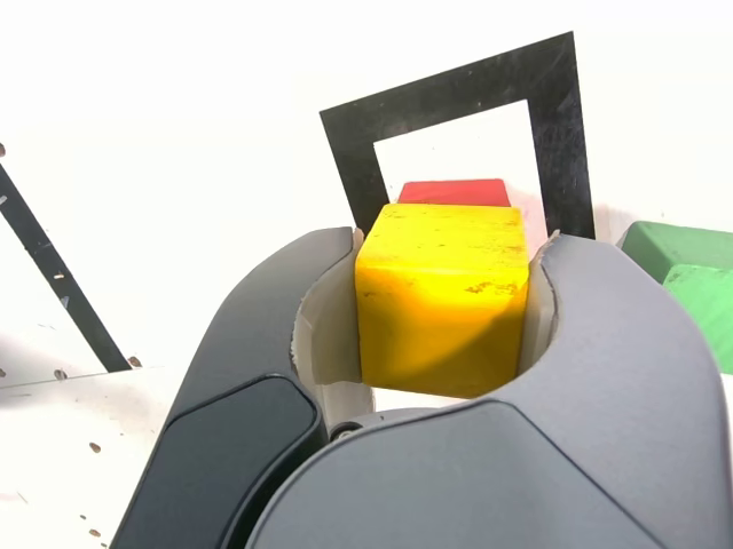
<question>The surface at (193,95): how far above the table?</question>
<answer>It's 0.0 cm up.</answer>
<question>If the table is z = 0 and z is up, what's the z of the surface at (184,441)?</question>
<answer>Its height is 14.4 cm.</answer>
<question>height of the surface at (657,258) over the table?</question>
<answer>It's 2.9 cm up.</answer>
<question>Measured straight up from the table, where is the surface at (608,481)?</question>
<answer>Its height is 14.6 cm.</answer>
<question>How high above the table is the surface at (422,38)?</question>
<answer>It's 0.0 cm up.</answer>
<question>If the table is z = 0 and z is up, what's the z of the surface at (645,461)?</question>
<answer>It's 14.3 cm up.</answer>
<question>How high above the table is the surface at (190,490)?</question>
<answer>Its height is 15.1 cm.</answer>
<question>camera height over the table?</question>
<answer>It's 18.5 cm up.</answer>
